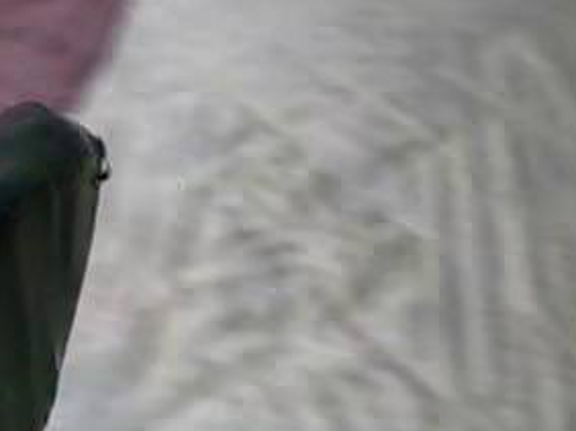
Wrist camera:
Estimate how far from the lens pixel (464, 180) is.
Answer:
Approximately 685 mm
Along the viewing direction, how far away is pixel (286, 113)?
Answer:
Approximately 739 mm
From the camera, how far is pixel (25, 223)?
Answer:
Approximately 77 mm
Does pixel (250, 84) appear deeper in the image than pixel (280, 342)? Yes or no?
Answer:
Yes
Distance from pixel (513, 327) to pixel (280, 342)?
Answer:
Approximately 159 mm
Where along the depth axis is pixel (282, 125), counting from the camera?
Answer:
Approximately 722 mm
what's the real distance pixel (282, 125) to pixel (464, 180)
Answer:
Approximately 162 mm
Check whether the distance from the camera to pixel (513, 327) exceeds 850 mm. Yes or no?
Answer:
No
